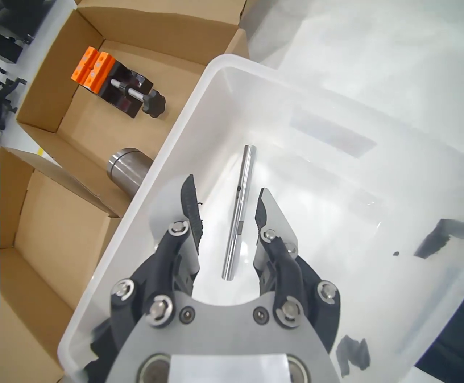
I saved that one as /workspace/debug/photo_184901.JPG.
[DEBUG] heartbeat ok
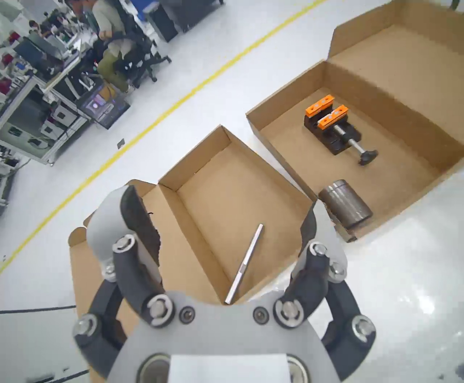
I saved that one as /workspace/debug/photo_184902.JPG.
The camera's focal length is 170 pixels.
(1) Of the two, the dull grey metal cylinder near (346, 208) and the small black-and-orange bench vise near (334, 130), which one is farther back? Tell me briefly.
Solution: The small black-and-orange bench vise is the more distant one.
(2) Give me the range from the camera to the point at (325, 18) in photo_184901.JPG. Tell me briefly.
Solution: That's 20.0 centimetres.
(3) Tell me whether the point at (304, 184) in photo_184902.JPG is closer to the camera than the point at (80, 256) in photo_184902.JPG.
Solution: yes
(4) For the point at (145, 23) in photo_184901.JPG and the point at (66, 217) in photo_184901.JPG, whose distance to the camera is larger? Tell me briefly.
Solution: It's the point at (66, 217) in photo_184901.JPG.
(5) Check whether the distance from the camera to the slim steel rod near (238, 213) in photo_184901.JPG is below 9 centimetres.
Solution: no
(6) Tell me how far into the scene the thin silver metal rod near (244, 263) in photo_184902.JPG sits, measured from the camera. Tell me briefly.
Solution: It's roughly 32.6 centimetres from the lens.
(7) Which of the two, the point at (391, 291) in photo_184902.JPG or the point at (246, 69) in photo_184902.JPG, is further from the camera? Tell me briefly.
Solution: The point at (246, 69) in photo_184902.JPG, by depth.
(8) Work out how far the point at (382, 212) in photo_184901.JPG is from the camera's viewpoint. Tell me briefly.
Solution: I'd estimate 16.8 centimetres.
